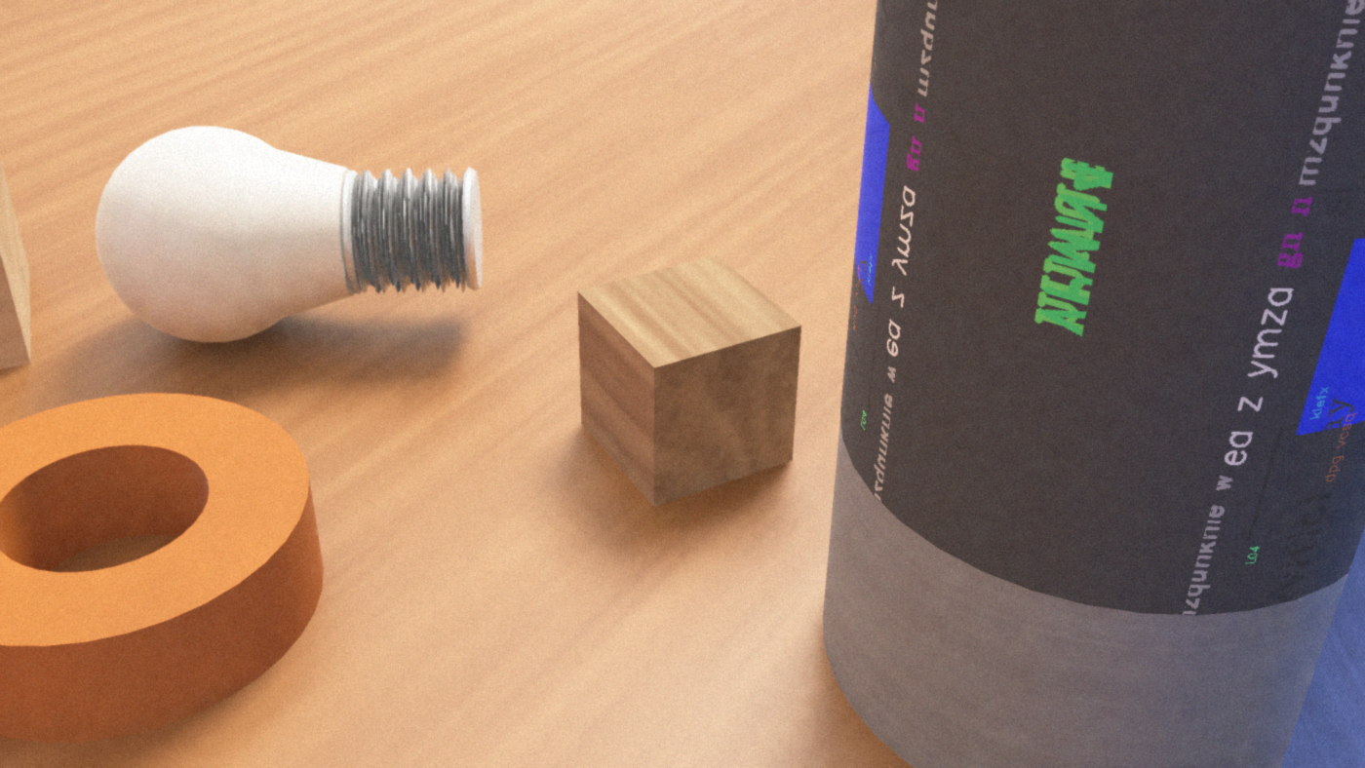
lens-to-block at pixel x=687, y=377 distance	247 mm
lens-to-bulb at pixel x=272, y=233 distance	280 mm
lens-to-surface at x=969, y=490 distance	179 mm
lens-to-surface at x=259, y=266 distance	281 mm
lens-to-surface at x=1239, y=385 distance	159 mm
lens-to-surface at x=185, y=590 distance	210 mm
